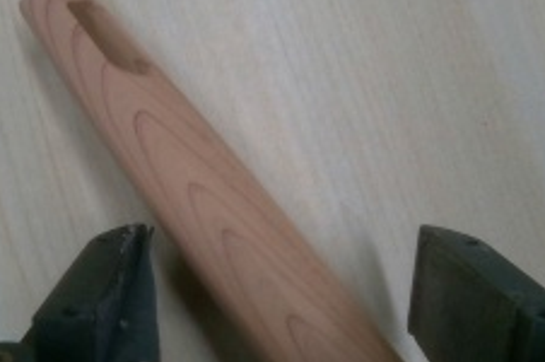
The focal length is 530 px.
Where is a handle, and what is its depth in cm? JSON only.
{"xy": [285, 300], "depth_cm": 9.0}
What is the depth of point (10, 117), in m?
0.116
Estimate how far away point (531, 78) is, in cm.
13.0
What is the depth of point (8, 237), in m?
0.113
